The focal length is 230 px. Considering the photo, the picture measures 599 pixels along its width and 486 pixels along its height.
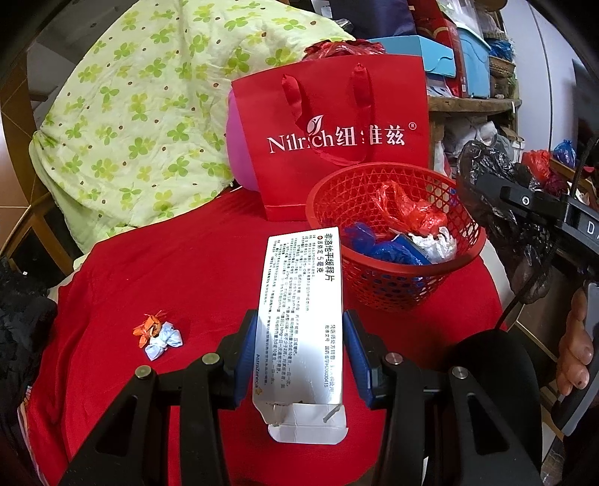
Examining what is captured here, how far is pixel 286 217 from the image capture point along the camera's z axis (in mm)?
510

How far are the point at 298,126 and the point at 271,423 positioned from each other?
428mm

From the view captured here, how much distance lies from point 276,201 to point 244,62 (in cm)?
53.2

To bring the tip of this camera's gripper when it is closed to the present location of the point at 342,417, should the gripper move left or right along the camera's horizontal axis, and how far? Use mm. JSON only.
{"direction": "right", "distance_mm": 21}

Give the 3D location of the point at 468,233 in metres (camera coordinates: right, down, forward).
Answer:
(0.228, -0.031, 0.246)

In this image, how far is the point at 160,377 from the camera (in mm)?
68

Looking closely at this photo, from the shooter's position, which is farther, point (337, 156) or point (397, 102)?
point (337, 156)

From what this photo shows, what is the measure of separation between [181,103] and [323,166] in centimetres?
83.7

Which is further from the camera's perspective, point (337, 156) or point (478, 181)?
point (337, 156)

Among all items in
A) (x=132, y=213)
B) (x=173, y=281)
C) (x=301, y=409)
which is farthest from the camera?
(x=132, y=213)

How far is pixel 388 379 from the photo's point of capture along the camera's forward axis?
7.1 cm

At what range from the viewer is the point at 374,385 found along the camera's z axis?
2.70 inches

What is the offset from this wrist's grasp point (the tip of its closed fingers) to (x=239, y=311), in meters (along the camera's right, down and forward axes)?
(-0.097, 0.057, 0.232)

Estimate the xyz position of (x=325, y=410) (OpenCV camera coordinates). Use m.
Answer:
(0.012, 0.070, 0.087)

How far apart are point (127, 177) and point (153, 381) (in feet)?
3.49

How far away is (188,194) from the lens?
2.744 feet

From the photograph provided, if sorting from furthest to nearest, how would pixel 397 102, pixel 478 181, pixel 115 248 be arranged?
pixel 115 248 → pixel 397 102 → pixel 478 181

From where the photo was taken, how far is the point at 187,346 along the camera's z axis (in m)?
0.33

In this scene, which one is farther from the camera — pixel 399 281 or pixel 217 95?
pixel 217 95

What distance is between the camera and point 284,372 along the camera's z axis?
96 millimetres

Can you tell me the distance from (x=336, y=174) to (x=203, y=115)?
2.508 ft

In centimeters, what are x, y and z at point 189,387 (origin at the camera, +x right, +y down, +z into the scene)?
(-3.6, 4.4, 6.1)

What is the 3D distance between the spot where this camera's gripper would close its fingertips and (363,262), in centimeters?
10.2

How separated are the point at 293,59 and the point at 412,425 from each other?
0.73 metres

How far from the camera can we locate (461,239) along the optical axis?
0.27m

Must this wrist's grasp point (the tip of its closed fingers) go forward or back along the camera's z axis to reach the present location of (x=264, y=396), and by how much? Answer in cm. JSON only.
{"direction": "back", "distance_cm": 3.9}

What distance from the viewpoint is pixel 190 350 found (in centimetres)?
32.5
